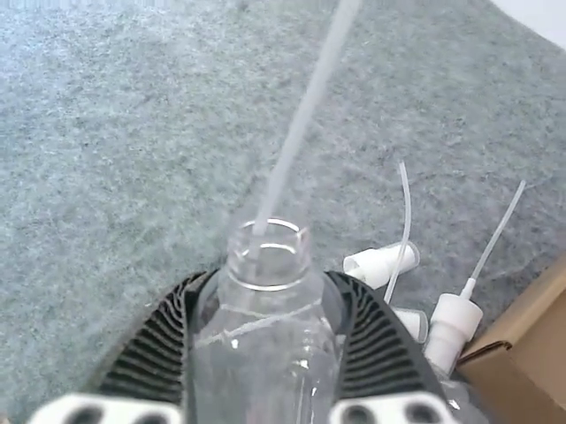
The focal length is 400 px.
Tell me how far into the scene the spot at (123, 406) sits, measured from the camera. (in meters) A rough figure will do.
0.08 metres
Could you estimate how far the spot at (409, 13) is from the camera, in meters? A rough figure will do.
0.39 metres
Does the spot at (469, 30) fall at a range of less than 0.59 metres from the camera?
Yes
